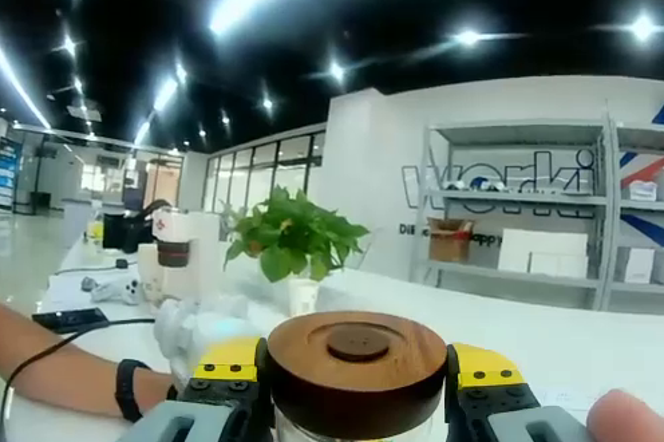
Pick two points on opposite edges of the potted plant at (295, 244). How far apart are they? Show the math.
Physical size ≈ 26.1 cm
Endpoints: (251, 211), (330, 271)
Size in pixels = sqrt((330 - 251)^2 + (271 - 211)^2) = 99 px
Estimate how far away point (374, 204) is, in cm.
316.7
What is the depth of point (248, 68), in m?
3.105
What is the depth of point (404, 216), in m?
2.986
